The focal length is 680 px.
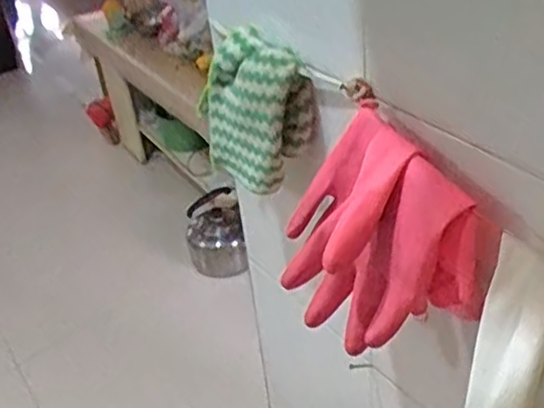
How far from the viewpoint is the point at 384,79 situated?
528 millimetres

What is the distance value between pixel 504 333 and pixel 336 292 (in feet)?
0.542

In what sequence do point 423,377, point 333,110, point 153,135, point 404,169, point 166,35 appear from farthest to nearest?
point 153,135 → point 166,35 → point 423,377 → point 333,110 → point 404,169

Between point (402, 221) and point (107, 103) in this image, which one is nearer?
point (402, 221)

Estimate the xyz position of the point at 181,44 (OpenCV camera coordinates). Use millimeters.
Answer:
(-277, -489, 2090)

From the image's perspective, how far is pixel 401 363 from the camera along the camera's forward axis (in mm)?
687

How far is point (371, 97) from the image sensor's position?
0.530m

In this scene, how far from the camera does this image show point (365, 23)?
512 millimetres

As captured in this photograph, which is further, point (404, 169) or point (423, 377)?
point (423, 377)

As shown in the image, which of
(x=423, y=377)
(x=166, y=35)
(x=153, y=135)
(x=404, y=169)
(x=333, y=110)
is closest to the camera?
(x=404, y=169)

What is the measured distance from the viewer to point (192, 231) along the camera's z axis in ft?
6.410

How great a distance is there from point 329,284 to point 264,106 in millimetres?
174

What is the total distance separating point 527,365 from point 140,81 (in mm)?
1851

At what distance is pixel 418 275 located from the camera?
497 millimetres

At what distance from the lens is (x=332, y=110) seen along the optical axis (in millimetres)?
605

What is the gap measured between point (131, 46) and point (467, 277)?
1873 millimetres

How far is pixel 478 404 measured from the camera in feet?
1.417

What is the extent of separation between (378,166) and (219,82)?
8.76 inches

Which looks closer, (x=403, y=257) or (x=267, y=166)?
(x=403, y=257)

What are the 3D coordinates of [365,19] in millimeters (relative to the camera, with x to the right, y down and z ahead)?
(71, -140, 511)

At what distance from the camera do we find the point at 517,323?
41.4 centimetres

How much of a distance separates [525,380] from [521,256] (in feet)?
0.249

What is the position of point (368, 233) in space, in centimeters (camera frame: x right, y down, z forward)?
(7.3, 2.2, 50.7)
